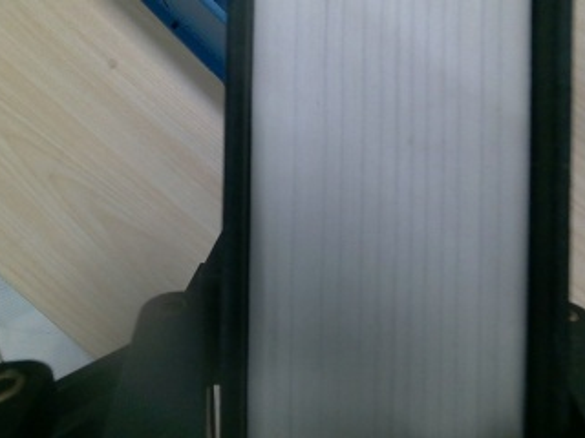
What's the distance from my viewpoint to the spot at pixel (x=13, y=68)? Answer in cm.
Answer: Its depth is about 26.2 centimetres.
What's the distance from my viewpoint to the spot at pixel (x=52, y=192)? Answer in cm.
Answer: Its depth is about 25.9 centimetres.
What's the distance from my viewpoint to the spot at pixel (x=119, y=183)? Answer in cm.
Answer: Its depth is about 25.7 centimetres.
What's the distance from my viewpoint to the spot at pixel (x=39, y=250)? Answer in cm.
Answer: Its depth is about 25.8 centimetres.
